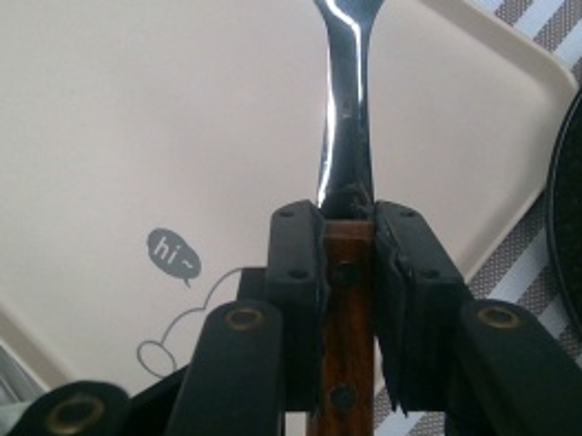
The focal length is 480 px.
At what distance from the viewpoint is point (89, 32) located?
266 millimetres

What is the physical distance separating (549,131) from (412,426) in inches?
5.88

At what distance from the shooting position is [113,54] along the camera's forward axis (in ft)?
0.859

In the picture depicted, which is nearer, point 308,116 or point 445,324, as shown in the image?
point 445,324

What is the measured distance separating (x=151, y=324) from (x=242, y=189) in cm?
8.1

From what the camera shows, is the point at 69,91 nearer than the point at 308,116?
No

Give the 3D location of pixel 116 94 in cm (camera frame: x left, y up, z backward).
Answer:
(9.3, 6.6, -25.9)

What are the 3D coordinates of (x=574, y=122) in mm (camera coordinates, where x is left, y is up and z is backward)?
(-120, 40, -199)

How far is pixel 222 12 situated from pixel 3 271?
0.180 meters

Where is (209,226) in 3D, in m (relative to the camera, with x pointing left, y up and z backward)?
(0.041, -0.004, -0.243)

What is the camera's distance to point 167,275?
0.244 m

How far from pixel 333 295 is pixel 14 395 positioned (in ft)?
0.969

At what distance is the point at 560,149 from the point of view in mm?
199

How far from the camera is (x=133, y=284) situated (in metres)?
0.246

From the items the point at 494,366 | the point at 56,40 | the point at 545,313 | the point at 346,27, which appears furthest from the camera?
the point at 56,40

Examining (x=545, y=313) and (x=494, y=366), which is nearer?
(x=494, y=366)

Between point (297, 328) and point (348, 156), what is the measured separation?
0.037 m

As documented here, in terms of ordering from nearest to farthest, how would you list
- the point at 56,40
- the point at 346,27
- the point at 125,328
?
1. the point at 346,27
2. the point at 125,328
3. the point at 56,40

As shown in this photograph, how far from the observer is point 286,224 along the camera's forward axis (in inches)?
3.57

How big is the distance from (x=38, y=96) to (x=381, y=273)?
0.822 ft

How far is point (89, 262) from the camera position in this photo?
251 millimetres

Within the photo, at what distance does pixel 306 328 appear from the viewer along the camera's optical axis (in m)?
0.074

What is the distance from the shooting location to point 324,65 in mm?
242
